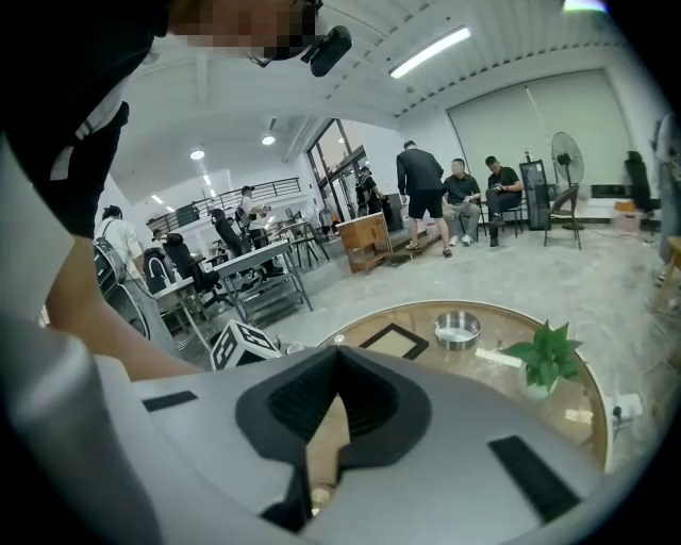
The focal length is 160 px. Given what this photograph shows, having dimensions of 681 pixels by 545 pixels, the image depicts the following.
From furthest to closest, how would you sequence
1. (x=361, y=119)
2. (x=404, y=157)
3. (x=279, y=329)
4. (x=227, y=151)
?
(x=227, y=151) > (x=361, y=119) > (x=404, y=157) > (x=279, y=329)

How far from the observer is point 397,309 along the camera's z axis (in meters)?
0.448

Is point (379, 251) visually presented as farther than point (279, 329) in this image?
Yes

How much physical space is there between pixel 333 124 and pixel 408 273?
599.8 cm

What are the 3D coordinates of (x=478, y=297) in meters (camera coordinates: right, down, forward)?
(1.004, 0.213, 0.965)

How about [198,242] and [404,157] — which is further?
[198,242]

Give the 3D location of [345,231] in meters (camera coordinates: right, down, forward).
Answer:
(0.047, -0.498, 2.118)

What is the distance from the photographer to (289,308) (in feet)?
6.003

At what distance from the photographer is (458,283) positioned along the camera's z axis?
1.218m

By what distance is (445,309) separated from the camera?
371 millimetres

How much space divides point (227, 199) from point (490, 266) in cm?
857.5

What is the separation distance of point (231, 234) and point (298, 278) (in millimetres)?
941

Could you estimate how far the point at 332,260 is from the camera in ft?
7.705

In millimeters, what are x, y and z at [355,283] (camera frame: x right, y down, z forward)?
(174, 185, 1961)

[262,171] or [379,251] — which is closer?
[379,251]

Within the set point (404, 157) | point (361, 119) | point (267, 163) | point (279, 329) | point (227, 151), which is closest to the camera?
point (279, 329)

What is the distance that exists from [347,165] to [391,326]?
19.184 ft

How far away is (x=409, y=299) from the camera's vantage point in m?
1.278

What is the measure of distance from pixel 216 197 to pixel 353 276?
24.001ft

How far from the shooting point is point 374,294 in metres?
1.556

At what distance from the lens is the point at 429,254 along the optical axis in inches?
82.10

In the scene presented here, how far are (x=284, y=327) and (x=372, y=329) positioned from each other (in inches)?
50.84

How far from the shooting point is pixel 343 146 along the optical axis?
4762mm
